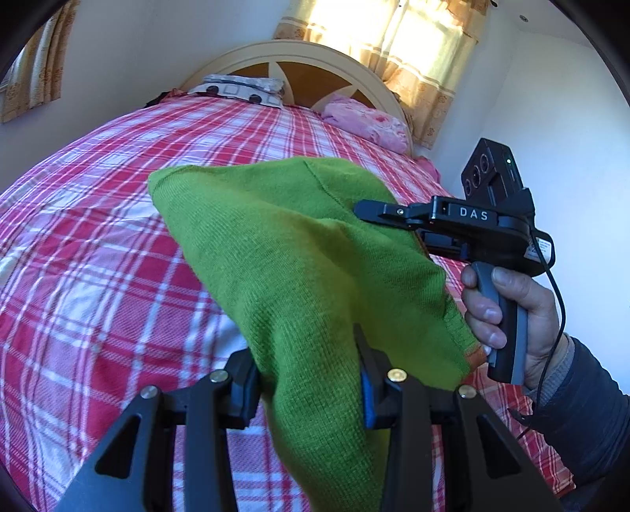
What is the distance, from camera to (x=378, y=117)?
1.294 metres

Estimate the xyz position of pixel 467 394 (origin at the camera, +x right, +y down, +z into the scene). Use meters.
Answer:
(0.056, 0.044, 0.062)

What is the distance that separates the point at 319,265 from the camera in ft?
0.377

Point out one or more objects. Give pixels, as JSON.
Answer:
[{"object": "bed", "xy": [99, 236]}]

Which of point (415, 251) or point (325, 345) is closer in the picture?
point (325, 345)

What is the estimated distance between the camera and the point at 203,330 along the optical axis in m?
0.187

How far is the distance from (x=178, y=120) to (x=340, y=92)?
132.4cm

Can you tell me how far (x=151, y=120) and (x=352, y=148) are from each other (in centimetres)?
77.4

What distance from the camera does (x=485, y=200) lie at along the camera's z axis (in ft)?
0.548

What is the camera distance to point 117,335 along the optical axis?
149 mm

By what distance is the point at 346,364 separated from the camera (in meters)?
0.086

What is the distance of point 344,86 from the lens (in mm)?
1382

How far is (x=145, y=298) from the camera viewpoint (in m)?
0.185

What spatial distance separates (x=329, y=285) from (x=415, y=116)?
2123 millimetres

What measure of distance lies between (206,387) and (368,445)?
2.42 inches

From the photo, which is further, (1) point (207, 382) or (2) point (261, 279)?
(2) point (261, 279)

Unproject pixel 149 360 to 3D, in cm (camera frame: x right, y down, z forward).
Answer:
(-12.3, 7.2, 14.8)
